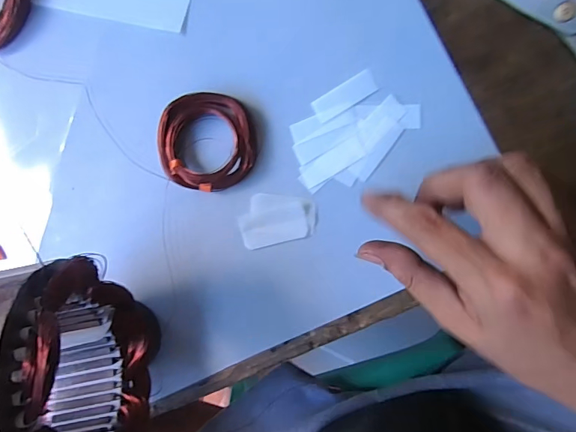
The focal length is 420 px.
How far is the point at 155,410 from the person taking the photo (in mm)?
291

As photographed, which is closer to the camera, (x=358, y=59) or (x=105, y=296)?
(x=105, y=296)

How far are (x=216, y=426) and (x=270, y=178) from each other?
12.95 inches

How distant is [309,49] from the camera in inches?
11.03

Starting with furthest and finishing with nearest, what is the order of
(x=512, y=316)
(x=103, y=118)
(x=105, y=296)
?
1. (x=103, y=118)
2. (x=105, y=296)
3. (x=512, y=316)

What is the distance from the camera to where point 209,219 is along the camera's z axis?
28.2 centimetres

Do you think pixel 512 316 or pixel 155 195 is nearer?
pixel 512 316

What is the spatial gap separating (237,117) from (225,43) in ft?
0.186

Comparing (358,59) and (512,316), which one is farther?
(358,59)

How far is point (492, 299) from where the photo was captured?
199 mm

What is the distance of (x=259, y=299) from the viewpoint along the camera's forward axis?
290 millimetres

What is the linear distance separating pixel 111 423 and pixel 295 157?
0.193 m

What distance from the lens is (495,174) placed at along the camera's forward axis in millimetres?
199

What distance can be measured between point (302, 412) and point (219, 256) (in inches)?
10.87

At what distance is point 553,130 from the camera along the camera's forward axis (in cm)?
26.9

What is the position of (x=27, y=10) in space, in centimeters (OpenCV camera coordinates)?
(-18.3, -14.4, 28.1)

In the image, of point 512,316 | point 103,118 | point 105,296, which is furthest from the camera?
point 103,118

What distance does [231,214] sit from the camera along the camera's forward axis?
283 mm

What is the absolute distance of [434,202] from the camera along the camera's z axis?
0.221m

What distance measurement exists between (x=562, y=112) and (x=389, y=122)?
103mm

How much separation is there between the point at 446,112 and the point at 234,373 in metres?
0.222

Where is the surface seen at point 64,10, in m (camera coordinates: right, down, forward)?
(-0.159, -0.145, 0.285)

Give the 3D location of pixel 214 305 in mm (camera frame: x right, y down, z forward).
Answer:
(-52, 61, 285)
